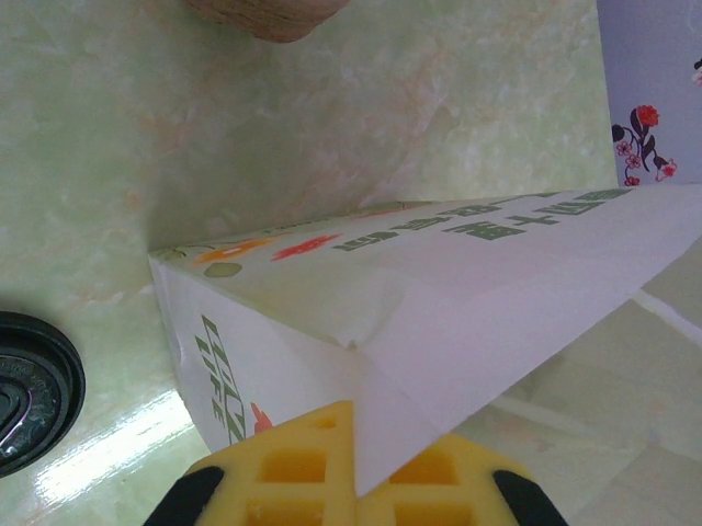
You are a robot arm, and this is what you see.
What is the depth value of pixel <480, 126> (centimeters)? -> 42.6 centimeters
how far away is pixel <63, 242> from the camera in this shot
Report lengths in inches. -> 9.9 inches
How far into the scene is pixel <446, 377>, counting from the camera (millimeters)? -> 79 millimeters
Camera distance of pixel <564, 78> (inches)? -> 19.2 inches
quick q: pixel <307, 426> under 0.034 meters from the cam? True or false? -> False
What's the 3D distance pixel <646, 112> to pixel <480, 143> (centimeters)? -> 29.5 centimeters
